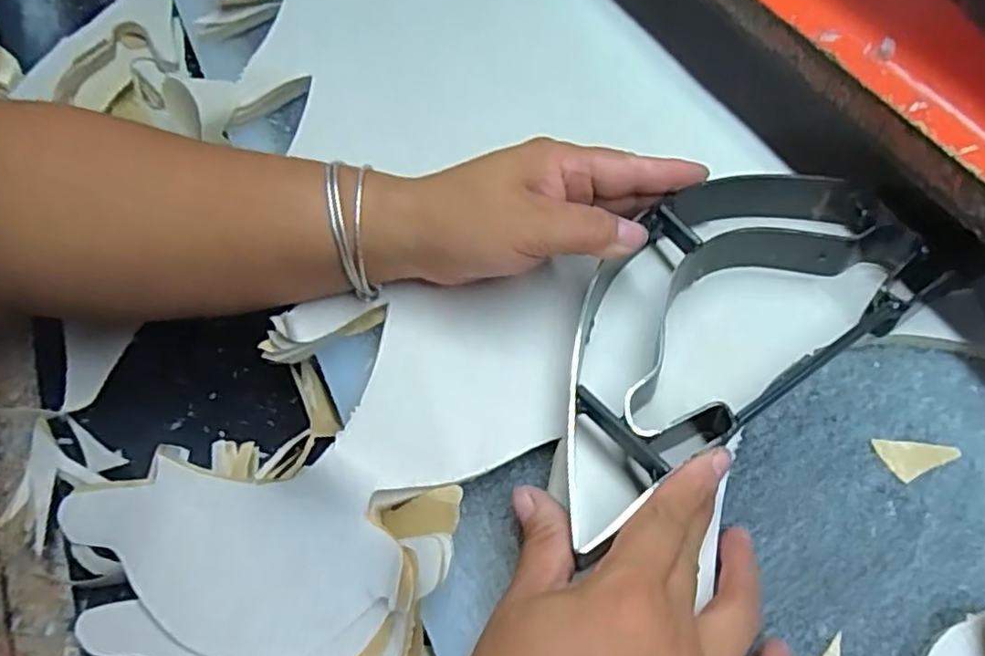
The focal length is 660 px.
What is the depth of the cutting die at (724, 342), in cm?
32.5
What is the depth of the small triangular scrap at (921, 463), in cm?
31.1
